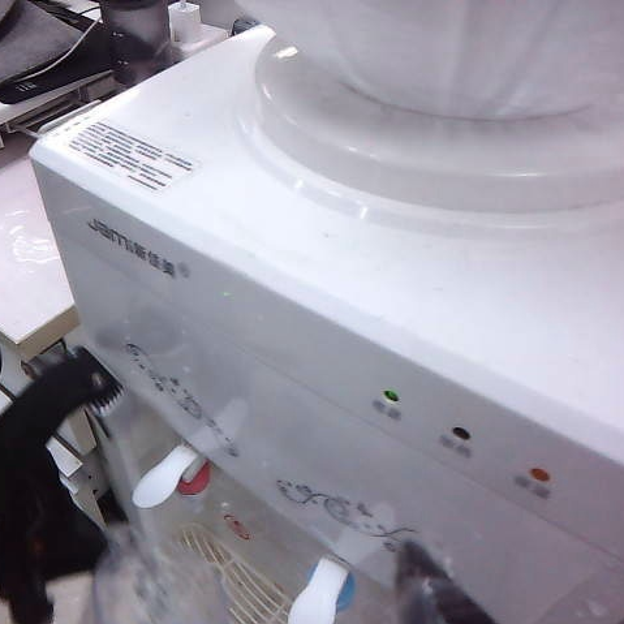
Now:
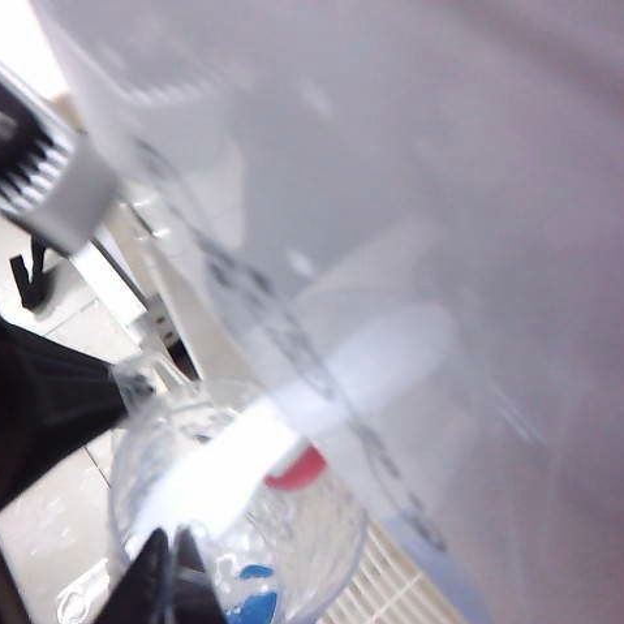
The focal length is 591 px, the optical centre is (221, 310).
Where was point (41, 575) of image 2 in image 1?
out of view
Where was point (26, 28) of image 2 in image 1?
[27, 289]
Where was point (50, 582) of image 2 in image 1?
out of view
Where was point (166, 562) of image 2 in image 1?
on the gripper
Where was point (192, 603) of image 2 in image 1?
on the gripper
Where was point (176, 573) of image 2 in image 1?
on the gripper
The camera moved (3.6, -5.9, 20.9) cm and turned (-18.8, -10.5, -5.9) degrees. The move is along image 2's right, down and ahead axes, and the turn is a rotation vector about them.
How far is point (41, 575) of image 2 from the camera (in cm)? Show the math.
Match in image 1: out of view, so can't triangulate
Estimated depth ≈ 93.0 cm
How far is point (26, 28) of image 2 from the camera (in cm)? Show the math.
Match in image 1: (27, 289)
Lens distortion: small
Without the rotation = (27, 289) rotated by (18.8, 10.5, 5.9) degrees = (146, 75)
Disparity in x = 146 - 26 = 120 px
Pixels from centre = 146 - 221 = -75 px
Depth = (focal length * move right - pixels from centre * move ahead) / disparity = (591 * 3.6 - (-75) * 20.9) / 120 = (2127.6 - (-1567.5)) / 120 = 3695.1 / 120 = 30.8 cm
